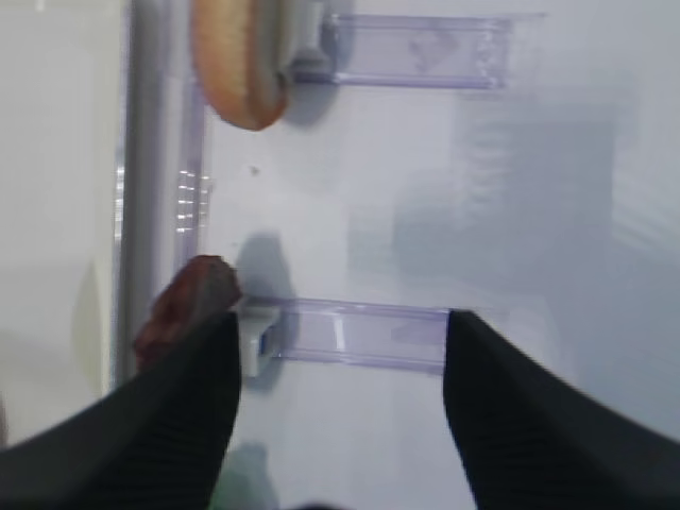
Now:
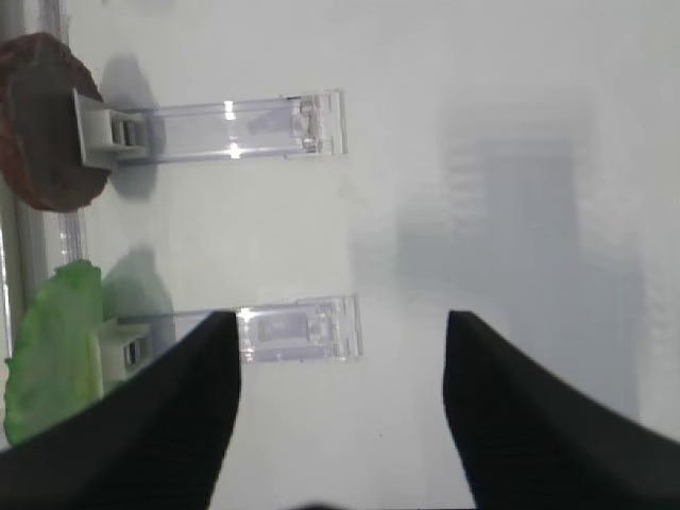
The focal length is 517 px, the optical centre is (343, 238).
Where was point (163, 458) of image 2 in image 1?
on the gripper
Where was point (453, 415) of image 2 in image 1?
on the gripper
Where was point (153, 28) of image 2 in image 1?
[303, 216]
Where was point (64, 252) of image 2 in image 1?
hidden
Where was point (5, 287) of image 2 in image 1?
hidden
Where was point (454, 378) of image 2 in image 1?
on the gripper
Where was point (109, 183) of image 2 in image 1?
hidden
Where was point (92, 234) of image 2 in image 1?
hidden
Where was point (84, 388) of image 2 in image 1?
out of view
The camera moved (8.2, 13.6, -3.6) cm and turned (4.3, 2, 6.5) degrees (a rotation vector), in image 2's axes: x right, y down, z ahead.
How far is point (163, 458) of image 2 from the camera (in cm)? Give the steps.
Match in image 1: it moves with the camera, so can't triangulate
Depth by eye ≈ 7.3 cm
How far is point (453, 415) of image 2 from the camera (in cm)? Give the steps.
Match in image 1: it moves with the camera, so can't triangulate
Depth by eye ≈ 11.4 cm
